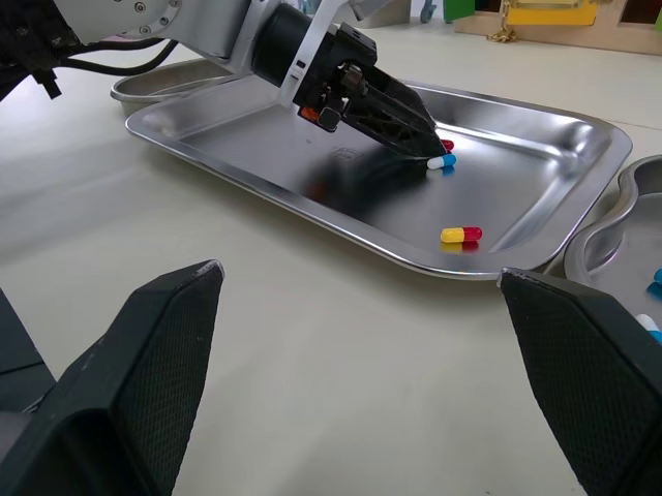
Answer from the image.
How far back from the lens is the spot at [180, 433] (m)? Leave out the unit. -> 0.073
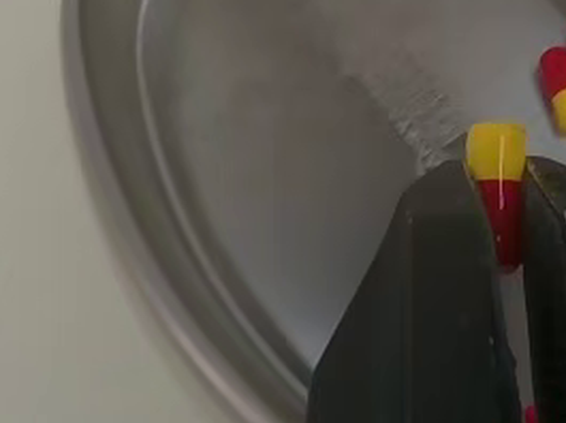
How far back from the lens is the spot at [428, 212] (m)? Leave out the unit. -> 0.081
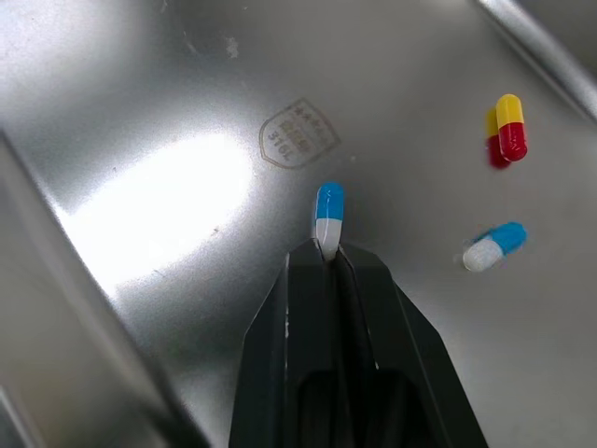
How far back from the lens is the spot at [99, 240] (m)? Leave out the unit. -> 0.104
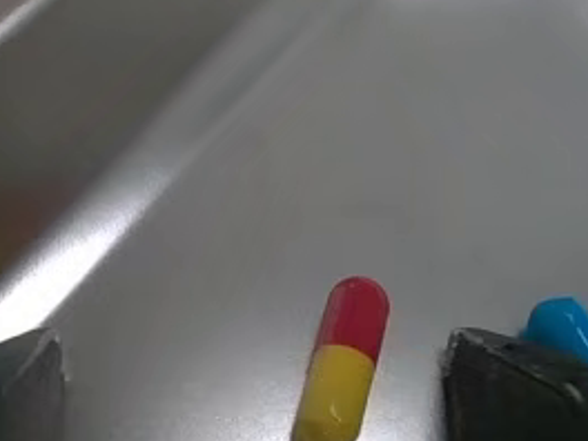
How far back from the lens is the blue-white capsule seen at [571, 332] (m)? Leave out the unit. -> 0.105
